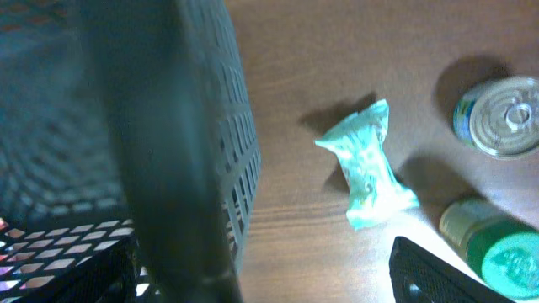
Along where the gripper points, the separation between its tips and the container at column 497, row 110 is 18cm.
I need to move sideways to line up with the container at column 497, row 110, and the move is 22cm to the right.
